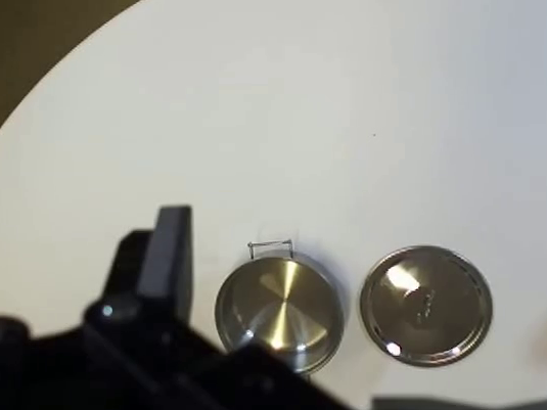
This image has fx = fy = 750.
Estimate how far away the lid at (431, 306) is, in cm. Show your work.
Physical size ~ 10.0 cm
Opposite edges: (360, 306), (491, 306)
Apparent size = 491 - 360 = 131 px
Distance from the camera = focal length * physical size / apparent size = 750 * 10.0 / 131 = 57.3 cm
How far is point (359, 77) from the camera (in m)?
0.571
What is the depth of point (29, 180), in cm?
65.0
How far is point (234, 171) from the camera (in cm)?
60.7
